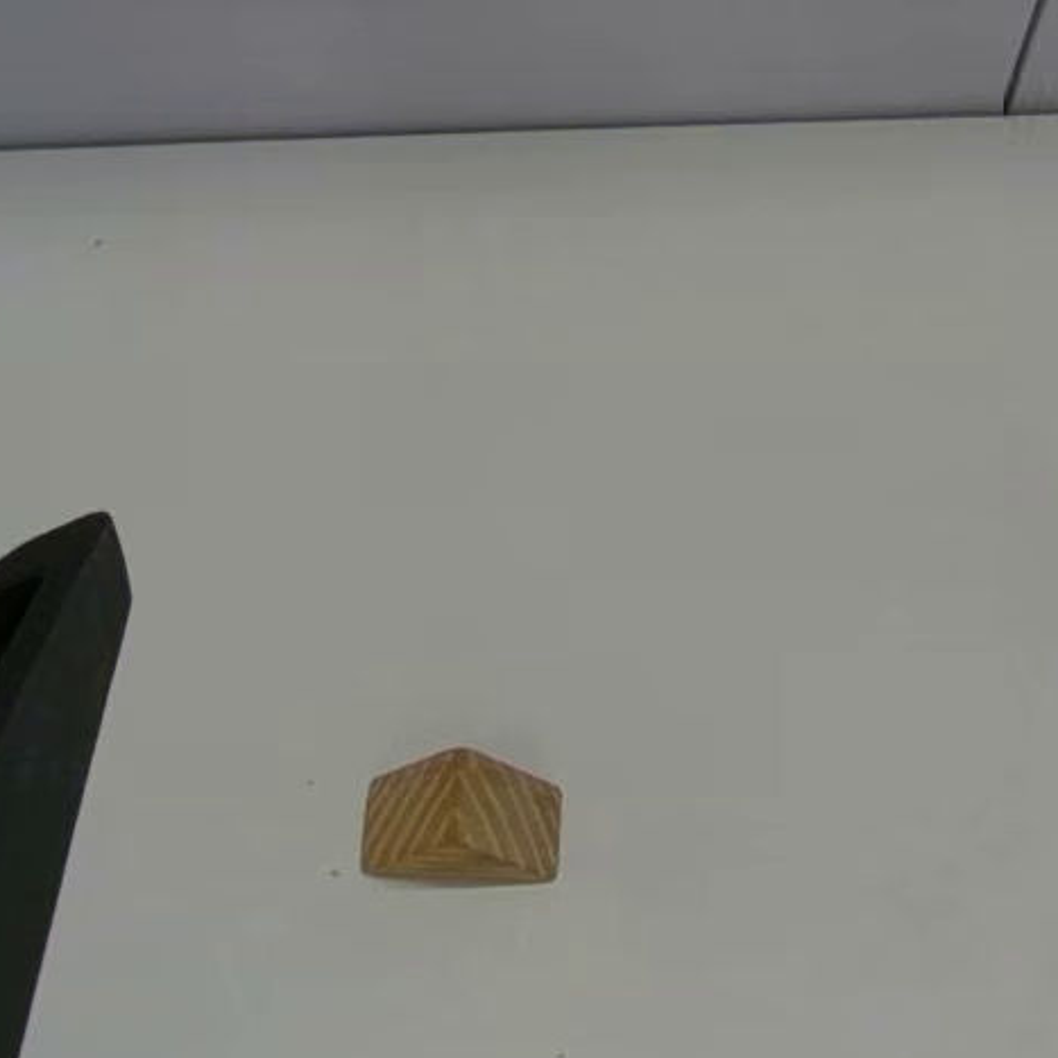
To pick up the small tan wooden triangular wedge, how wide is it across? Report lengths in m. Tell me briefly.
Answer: Best guess: 0.033 meters.
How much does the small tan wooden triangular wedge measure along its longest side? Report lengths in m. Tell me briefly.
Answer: Best guess, 0.049 meters.
